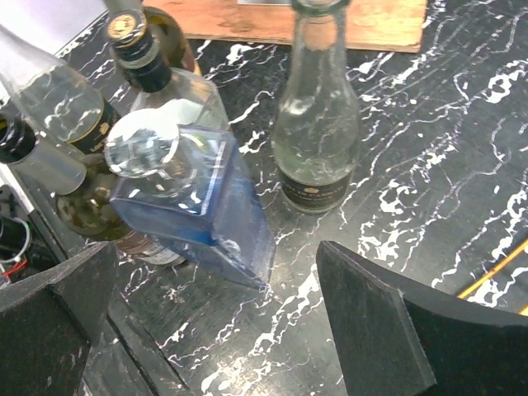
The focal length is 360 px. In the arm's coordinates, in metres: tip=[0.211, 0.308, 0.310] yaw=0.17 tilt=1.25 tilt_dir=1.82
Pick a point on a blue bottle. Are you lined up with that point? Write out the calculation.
Blue bottle: at (185, 198)
Spot straight below the gripper: (276, 306)
Gap right in the picture ≈ -0.018 m
Gap up in the picture ≈ 0.030 m
Picture right, in the arm's axes = (cos(yaw), sin(yaw)) = (cos(0.17), sin(0.17)) = (0.986, 0.169)
Picture up, in the arm's axes = (-sin(yaw), cos(yaw)) = (-0.169, 0.986)
Move = gap right × picture right + gap up × picture up = -0.018 × (0.986, 0.169) + 0.030 × (-0.169, 0.986) = (-0.023, 0.027) m
New position = tip + move = (0.211, 0.308) + (-0.023, 0.027) = (0.188, 0.335) m
Distance to move = √((-0.023)² + 0.027²) = 0.035 m
Lined up (within 0.02 m)? 0.035 ≥ 0.02, so no
